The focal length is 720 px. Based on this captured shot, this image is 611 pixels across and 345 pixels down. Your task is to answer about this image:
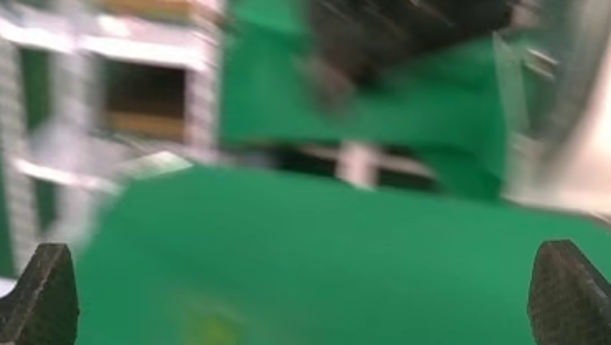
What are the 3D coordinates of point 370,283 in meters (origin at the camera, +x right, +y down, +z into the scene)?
(0.061, 0.107, 0.695)

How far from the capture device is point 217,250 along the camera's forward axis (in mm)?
721

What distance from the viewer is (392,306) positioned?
0.668 m

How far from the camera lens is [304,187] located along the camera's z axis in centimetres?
83.8

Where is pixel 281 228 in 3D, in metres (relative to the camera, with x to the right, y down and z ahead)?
(-0.027, 0.061, 0.765)

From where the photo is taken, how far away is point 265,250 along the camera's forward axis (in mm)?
727

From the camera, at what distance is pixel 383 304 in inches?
26.39

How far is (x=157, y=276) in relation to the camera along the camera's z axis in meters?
0.678

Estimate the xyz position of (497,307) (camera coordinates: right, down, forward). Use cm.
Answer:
(17.8, 12.7, 67.8)

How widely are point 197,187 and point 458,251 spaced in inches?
11.69

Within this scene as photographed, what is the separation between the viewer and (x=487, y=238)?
0.779m

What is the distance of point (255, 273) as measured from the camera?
69.4cm

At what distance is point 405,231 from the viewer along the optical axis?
2.557 feet
